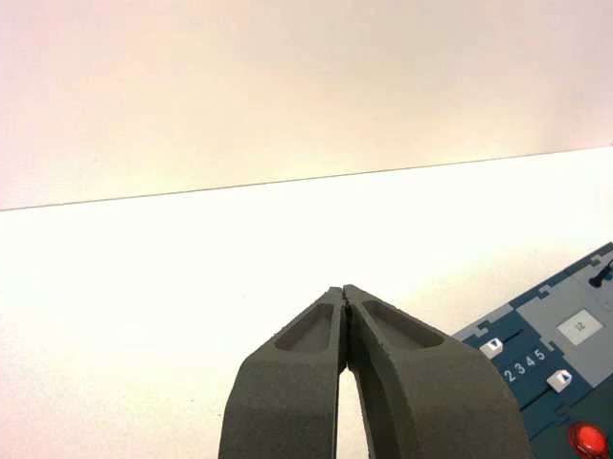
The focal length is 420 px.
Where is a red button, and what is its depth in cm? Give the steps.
Pixel: (586, 437)
Edges: (568, 440), (605, 440)
Span in the image = 605 − 568 = 37 px
Physical span ≈ 3.1 cm
Distance = focal length × physical span / span in the image = 420 × 3.1 / 37 = 35.2 cm
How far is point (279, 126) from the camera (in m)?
0.613
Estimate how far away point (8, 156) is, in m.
0.538
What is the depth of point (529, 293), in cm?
47.3
